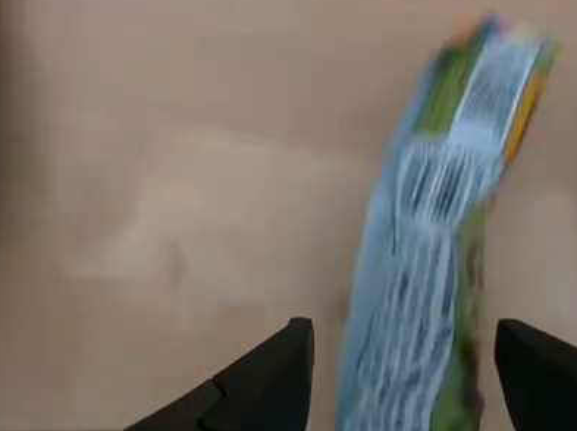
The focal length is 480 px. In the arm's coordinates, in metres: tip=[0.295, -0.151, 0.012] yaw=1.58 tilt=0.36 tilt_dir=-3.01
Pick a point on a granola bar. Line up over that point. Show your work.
Granola bar: pixel (425, 269)
Where the gripper would land: (404, 336)
Gap right in the image ≈ 0.004 m
Gap up in the image ≈ 0.016 m
Image right, in the arm's axes = (cos(yaw), sin(yaw)) = (cos(1.58), sin(1.58)) = (-0.009, 1.000)
Image up, in the arm's axes = (-sin(yaw), cos(yaw)) = (-1.000, -0.009)
Move = gap right * image right + gap up * image up = 0.004 * (-0.009, 1.000) + 0.016 * (-1.000, -0.009) = (-0.016, 0.004) m
New position = tip + move = (0.295, -0.151) + (-0.016, 0.004) = (0.279, -0.147) m
Length of the move = sqrt((-0.016)^2 + 0.004^2) = 0.016 m
Lined up before the move (within 0.02 m)? 0.016 < 0.02, so yes
